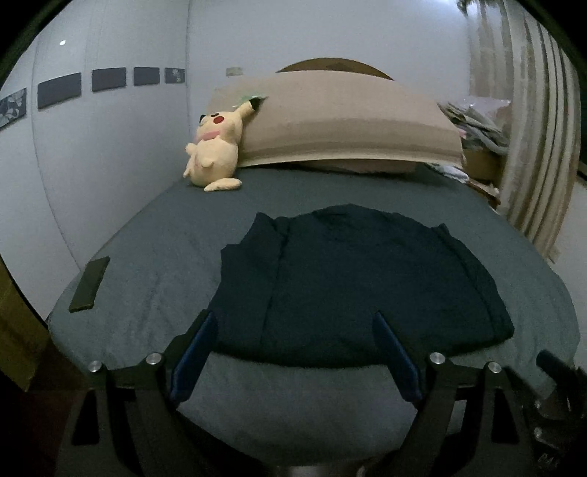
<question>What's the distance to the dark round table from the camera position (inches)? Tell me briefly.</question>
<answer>I don't see the dark round table anywhere in the frame.</answer>
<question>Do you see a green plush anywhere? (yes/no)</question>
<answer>no</answer>
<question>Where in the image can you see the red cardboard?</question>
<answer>I can't tell, because I don't see any red cardboard.</answer>
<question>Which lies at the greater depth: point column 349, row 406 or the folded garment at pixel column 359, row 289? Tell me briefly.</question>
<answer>The folded garment at pixel column 359, row 289 is more distant.</answer>
